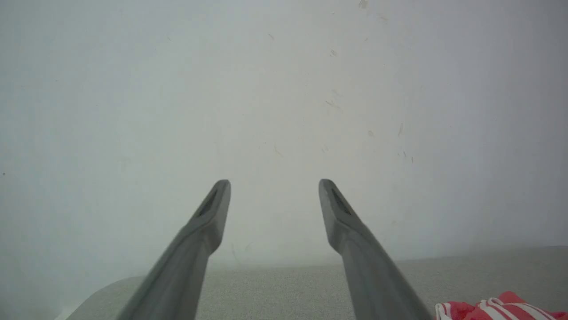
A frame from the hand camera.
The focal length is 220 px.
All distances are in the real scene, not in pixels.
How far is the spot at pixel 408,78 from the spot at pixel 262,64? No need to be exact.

About 297 millimetres.

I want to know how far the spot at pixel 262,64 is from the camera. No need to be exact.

About 426 millimetres.

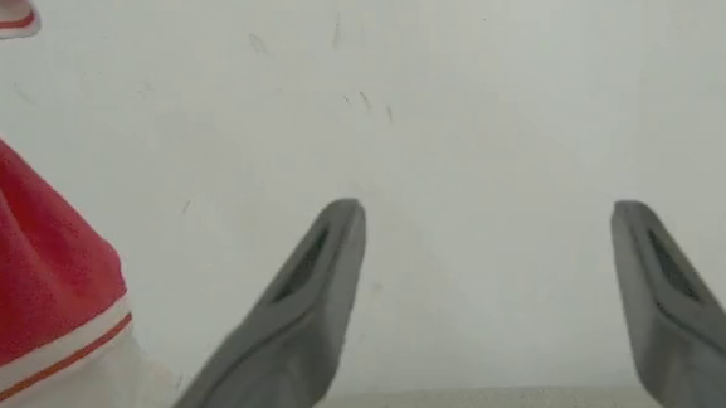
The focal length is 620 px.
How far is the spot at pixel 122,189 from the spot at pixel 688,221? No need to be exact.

About 475 millimetres.

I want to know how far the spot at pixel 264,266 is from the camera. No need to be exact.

About 570 millimetres.

